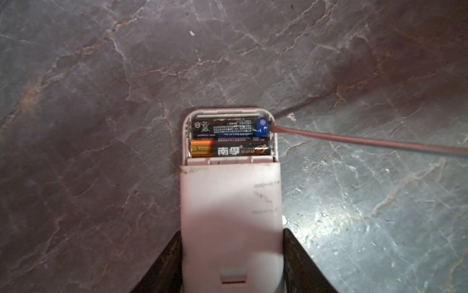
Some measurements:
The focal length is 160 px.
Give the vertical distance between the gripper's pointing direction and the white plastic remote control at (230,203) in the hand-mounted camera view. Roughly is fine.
up: 26 mm
